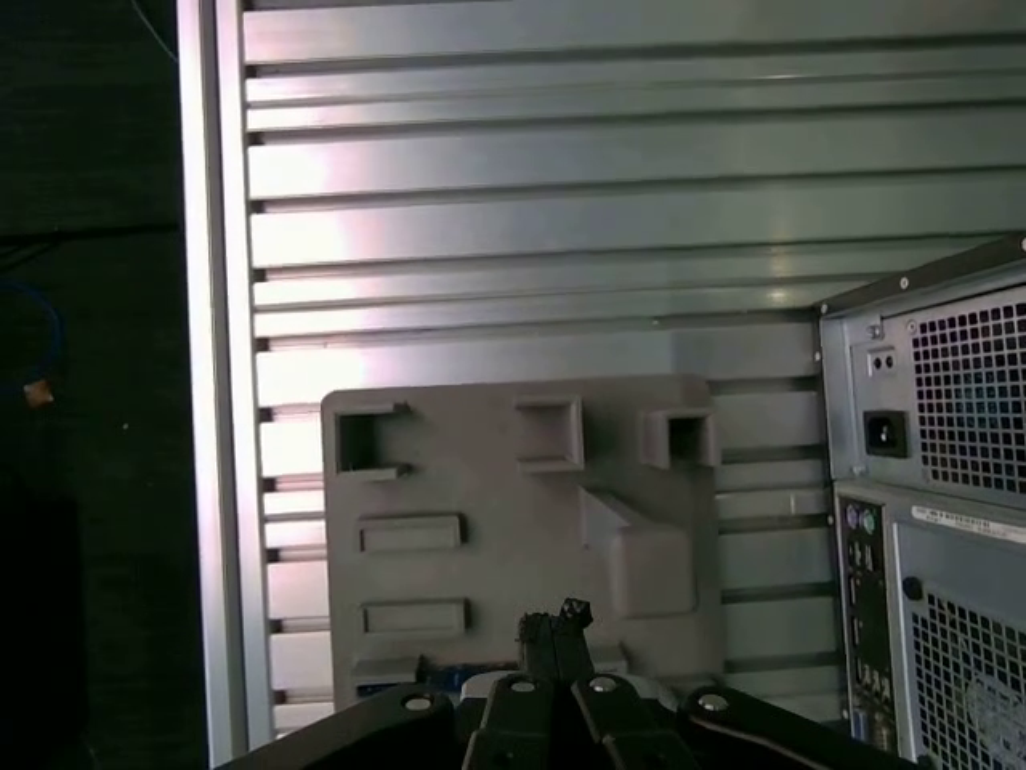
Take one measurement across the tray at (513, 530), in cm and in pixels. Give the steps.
True size: about 21.7 cm
Edges: (328, 550), (717, 531)
Size in the image = sqrt((717 - 328)^2 + (550 - 531)^2) = 389 px
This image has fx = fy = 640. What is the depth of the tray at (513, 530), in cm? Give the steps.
Depth = focal length * true size / size in the image = 640 * 21.7 / 389 = 35.7 cm
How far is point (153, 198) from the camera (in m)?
1.208
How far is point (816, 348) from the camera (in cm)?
36.4
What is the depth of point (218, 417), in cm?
35.8
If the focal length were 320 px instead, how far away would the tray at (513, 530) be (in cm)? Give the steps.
Depth = focal length * true size / size in the image = 320 * 21.7 / 389 = 17.9 cm
